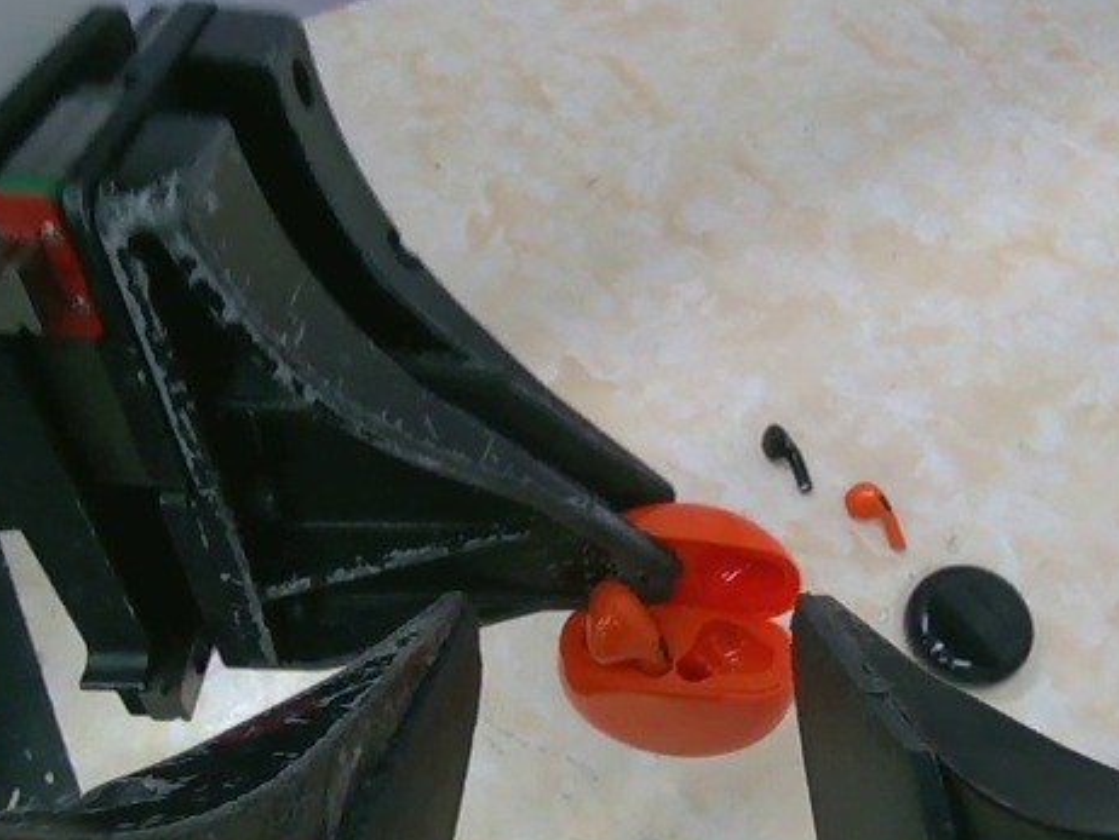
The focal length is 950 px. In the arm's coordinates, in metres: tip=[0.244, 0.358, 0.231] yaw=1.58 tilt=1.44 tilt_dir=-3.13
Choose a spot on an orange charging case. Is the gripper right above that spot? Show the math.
Orange charging case: at (684, 674)
Spot straight below the gripper: (636, 713)
Offset right in the picture ≈ 0.009 m
Offset up in the picture ≈ 0.007 m
Picture right, in the arm's axes = (cos(yaw), sin(yaw)) = (cos(1.58), sin(1.58)) = (-0.009, 1.000)
Picture up, in the arm's axes = (-sin(yaw), cos(yaw)) = (-1.000, -0.009)
Move = offset right × picture right + offset up × picture up = 0.009 × (-0.009, 1.000) + 0.007 × (-1.000, -0.009) = (-0.007, 0.009) m
New position = tip + move = (0.244, 0.358) + (-0.007, 0.009) = (0.237, 0.367) m
Distance to move = √((-0.007)² + 0.009²) = 0.011 m
Lined up (within 0.02 m)? 0.011 < 0.02, so yes
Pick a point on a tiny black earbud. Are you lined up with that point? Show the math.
Tiny black earbud: at (776, 441)
Spot straight below the gripper: (636, 713)
Offset right in the picture ≈ 0.061 m
Offset up in the picture ≈ 0.174 m
Picture right, in the arm's axes = (cos(yaw), sin(yaw)) = (cos(1.58), sin(1.58)) = (-0.009, 1.000)
Picture up, in the arm's axes = (-sin(yaw), cos(yaw)) = (-1.000, -0.009)
Move = offset right × picture right + offset up × picture up = 0.061 × (-0.009, 1.000) + 0.174 × (-1.000, -0.009) = (-0.175, 0.059) m
New position = tip + move = (0.244, 0.358) + (-0.175, 0.059) = (0.069, 0.417) m
Distance to move = √((-0.175)² + 0.059²) = 0.185 m
Lined up (within 0.02 m)? 0.185 ≥ 0.02, so no
